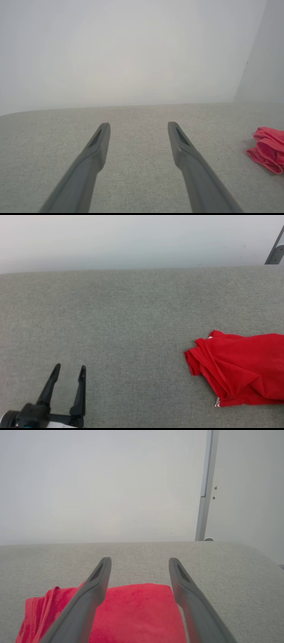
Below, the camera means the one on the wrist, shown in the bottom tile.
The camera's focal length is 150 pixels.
camera-to-pixel (84,505) distance: 59.4cm
pixel (139,456) depth estimate: 50.1cm
pixel (1,460) z-depth: 52.1cm
spatial distance pixel (84,505) to pixel (139,456): 28.9cm
